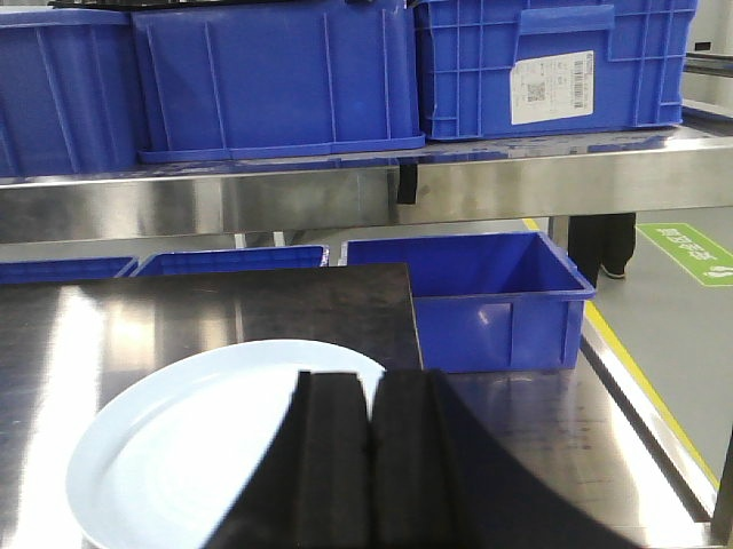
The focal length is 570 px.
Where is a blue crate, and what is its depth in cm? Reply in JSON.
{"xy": [499, 297], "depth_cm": 106.7}
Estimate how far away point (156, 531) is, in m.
0.28
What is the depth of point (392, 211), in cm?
54.5
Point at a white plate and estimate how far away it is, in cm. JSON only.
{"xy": [164, 460], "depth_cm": 32.2}
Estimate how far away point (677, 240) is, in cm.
218.6
